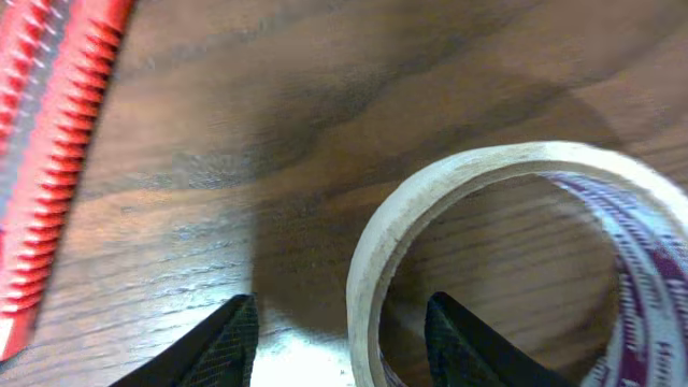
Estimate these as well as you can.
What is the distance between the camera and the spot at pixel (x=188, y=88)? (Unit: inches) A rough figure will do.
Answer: It's about 4in away.
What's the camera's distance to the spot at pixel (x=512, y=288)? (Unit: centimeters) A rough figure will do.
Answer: About 10cm.
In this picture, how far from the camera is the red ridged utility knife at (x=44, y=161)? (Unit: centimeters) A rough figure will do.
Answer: Somewhere near 9cm.
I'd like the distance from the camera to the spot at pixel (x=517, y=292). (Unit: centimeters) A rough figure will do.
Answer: It's 10cm away.
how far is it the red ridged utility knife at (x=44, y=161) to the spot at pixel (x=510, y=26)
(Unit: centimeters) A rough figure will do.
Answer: Roughly 13cm.
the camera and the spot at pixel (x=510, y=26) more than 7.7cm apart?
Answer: Yes.
